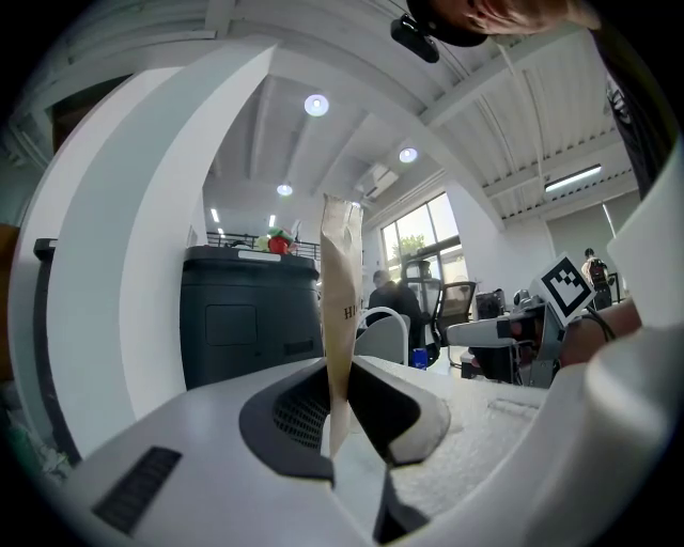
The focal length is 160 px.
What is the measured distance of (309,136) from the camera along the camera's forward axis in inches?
152.58

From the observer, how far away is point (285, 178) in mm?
5279

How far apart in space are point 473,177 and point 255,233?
6713mm

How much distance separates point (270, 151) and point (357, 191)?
356.8 centimetres

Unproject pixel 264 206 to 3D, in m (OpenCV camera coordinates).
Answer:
(-2.957, -2.672, 5.574)

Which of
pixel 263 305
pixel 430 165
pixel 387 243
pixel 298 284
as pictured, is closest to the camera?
pixel 263 305

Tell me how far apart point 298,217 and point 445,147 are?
5.860 meters

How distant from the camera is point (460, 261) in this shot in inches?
177.57

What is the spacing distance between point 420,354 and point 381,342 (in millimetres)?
224

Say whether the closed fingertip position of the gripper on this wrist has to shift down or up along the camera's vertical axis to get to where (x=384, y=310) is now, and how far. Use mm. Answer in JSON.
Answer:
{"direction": "down", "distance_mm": 57}

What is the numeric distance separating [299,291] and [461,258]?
562.0cm

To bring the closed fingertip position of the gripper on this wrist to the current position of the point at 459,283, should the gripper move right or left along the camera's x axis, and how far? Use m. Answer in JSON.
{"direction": "right", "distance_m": 1.142}

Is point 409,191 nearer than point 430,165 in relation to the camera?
No

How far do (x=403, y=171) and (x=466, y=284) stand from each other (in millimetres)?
5527

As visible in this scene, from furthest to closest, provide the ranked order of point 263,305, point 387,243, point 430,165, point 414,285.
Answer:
point 387,243, point 430,165, point 414,285, point 263,305

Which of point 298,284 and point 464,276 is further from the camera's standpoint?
point 464,276

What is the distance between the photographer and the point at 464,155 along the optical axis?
1.537 meters

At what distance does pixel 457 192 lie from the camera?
4015 millimetres

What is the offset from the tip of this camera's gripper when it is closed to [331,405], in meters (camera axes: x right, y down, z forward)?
(-0.015, 0.038, -0.014)

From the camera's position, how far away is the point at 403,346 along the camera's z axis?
51.0cm

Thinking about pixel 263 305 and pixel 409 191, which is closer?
pixel 263 305

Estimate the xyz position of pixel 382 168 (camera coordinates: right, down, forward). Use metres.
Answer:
(1.412, -3.763, 4.913)

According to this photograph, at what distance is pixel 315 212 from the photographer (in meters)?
6.506

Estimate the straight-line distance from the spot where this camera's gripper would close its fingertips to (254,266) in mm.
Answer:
469

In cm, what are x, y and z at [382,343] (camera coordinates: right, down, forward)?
(19.8, 33.1, 74.1)

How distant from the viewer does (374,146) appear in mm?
4271

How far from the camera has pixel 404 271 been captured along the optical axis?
1.250 m
